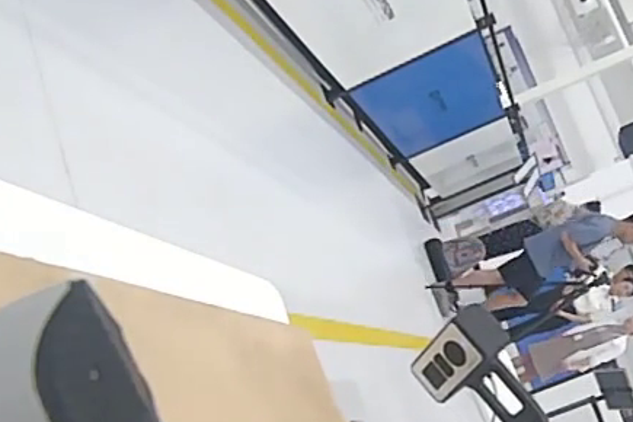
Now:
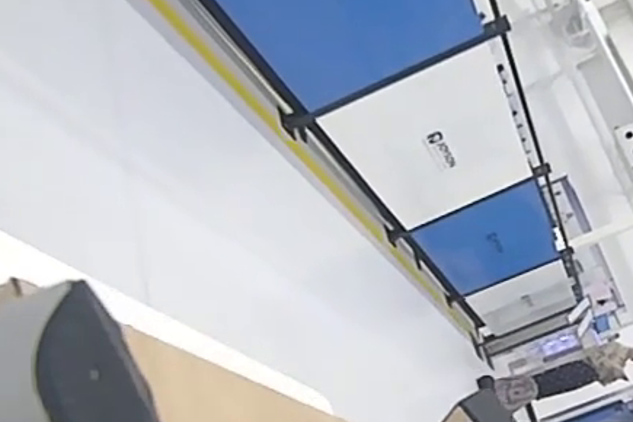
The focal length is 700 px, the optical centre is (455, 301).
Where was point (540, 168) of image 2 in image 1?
[484, 18]
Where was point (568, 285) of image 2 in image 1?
[513, 144]
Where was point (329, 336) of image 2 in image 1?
[270, 207]
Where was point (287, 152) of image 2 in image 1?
[209, 5]
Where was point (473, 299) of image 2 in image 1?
[418, 160]
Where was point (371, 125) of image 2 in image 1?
out of view
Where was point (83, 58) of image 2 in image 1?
out of view
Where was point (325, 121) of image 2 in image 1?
out of view
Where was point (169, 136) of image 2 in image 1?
out of view
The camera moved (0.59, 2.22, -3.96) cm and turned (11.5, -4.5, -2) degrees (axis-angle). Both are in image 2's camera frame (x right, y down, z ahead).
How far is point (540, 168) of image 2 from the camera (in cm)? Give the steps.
Same point in image 1: (484, 18)
Lens distortion: small
With the camera's turn undone = (484, 18) rotated by (-11.5, 4.5, 2) degrees = (543, 172)
Shift in y = 172 - 168 = 4 px, too small to triangulate
Depth ~ 433.5 cm
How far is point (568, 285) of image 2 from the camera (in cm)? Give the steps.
Same point in image 1: (513, 144)
Lens distortion: small
With the camera's turn undone = (513, 144) rotated by (-11.5, 4.5, 2) degrees = (570, 289)
Shift in y = 289 - 285 = 4 px, too small to triangulate
Depth ~ 574.4 cm
